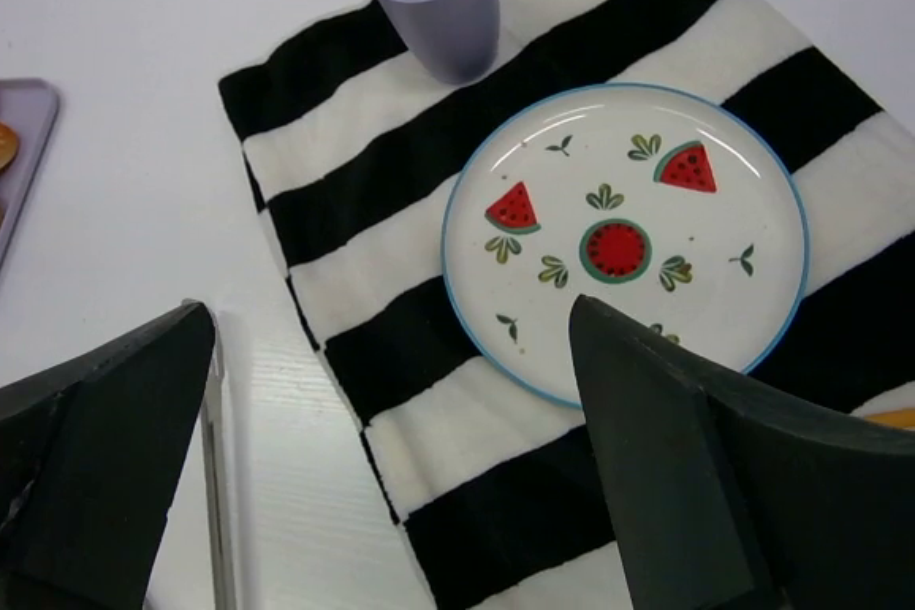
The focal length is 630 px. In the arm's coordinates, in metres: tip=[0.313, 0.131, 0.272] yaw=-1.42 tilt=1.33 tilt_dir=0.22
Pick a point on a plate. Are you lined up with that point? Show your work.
Plate: pixel (632, 197)
Where the gripper would land if lowered vertically: (524, 437)
Offset right in the image ≈ 0.078 m
Offset up in the image ≈ 0.137 m
Image right, in the arm's axes = (cos(yaw), sin(yaw)) = (cos(-1.42), sin(-1.42)) = (0.150, -0.989)
Image up, in the arm's axes = (-sin(yaw), cos(yaw)) = (0.989, 0.150)
Move = offset right × image right + offset up × image up = 0.078 × (0.150, -0.989) + 0.137 × (0.989, 0.150) = (0.147, -0.057) m
New position = tip + move = (0.313, 0.131) + (0.147, -0.057) = (0.460, 0.074) m
Distance to move = √(0.147² + (-0.057)²) = 0.158 m
Lined up (within 0.02 m)? 0.158 ≥ 0.02, so no
